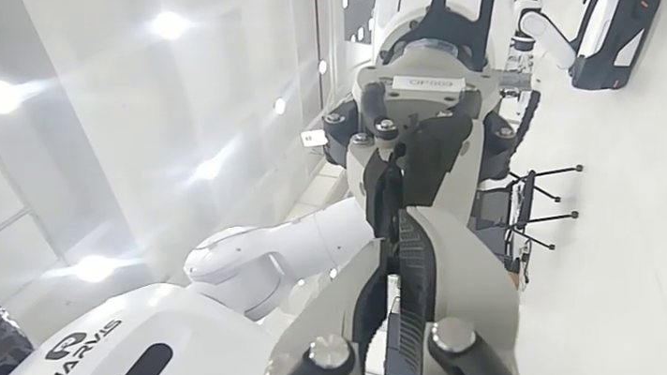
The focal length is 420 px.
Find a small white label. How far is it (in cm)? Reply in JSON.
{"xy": [418, 83], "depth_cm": 19.8}
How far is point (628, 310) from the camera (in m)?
2.092
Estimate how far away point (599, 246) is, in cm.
267.5
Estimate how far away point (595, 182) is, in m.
3.030
